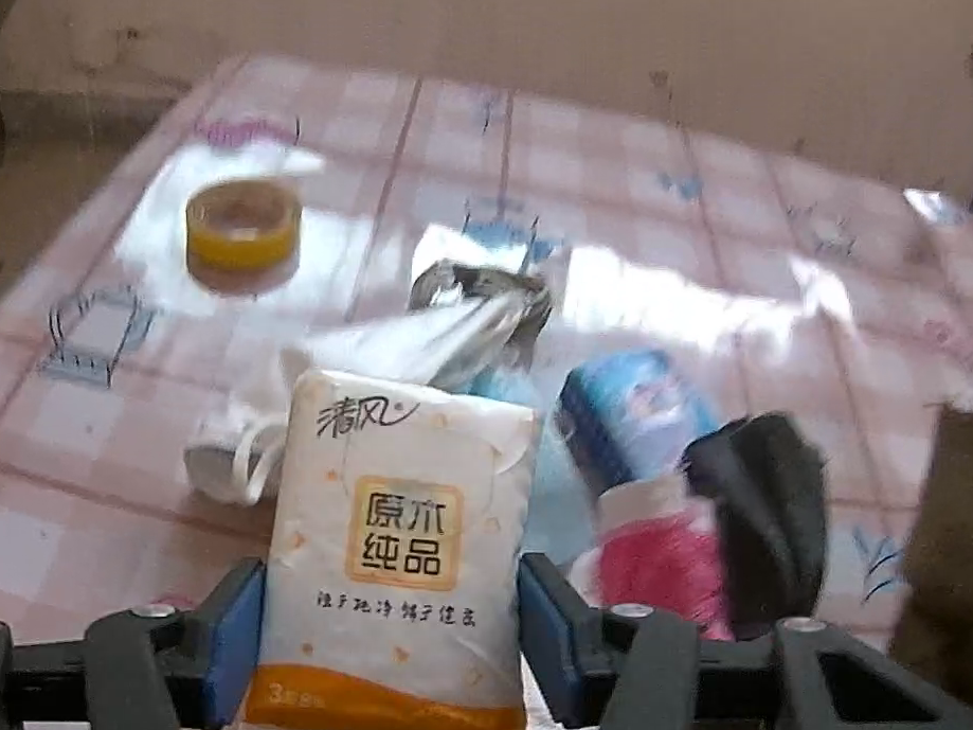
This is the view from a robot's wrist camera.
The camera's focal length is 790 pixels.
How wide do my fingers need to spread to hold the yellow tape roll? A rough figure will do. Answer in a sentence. It measures about 6 cm.
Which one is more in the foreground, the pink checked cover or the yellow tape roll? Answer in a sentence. It looks like the pink checked cover is nearer.
